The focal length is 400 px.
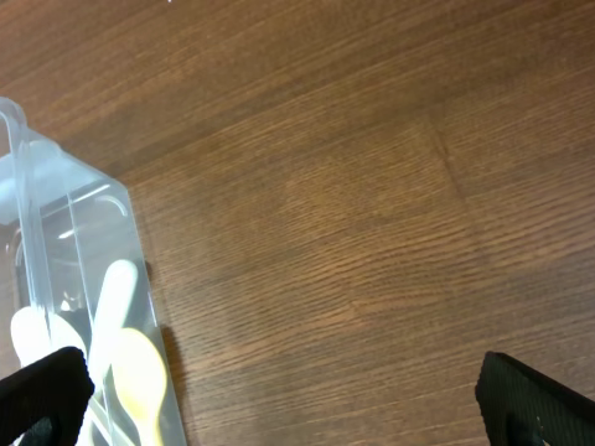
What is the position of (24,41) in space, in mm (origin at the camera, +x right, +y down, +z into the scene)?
(-242, -161, 343)

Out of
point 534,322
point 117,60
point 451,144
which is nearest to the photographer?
point 534,322

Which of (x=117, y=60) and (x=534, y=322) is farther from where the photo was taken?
(x=117, y=60)

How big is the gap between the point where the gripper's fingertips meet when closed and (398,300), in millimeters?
138

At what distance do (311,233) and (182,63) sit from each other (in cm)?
16.4

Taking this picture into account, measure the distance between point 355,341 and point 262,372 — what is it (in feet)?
0.184

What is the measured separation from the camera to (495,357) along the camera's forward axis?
0.091 meters

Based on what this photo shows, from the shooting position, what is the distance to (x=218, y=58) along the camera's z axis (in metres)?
0.286

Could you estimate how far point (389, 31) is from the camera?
0.845 feet

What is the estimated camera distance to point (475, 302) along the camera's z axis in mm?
210

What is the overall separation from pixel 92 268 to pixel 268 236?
125mm

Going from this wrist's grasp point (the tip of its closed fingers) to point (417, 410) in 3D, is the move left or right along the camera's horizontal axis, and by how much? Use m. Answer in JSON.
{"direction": "right", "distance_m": 0.064}

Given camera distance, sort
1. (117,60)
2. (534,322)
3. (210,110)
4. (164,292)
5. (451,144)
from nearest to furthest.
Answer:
(534,322), (451,144), (164,292), (210,110), (117,60)

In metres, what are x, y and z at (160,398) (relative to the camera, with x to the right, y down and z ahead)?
(-0.078, 0.100, 0.226)

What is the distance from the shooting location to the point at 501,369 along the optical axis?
8.7 centimetres

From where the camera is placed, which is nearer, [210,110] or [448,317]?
[448,317]

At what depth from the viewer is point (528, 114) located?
225 mm

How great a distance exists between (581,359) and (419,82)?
0.557ft

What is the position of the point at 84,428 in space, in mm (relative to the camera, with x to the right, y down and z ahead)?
(-123, 119, 226)

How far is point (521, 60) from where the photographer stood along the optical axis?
23.3 cm

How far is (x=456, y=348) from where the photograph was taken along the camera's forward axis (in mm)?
208

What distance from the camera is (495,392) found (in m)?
0.090

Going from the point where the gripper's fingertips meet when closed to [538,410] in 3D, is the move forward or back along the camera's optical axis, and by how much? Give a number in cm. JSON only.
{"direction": "back", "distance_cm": 2.0}

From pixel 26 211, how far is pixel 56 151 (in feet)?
0.210

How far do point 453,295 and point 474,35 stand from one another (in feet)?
0.511

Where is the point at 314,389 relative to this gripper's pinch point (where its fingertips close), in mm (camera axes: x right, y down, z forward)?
(13, 56, 125)

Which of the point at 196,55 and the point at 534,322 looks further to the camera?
the point at 196,55
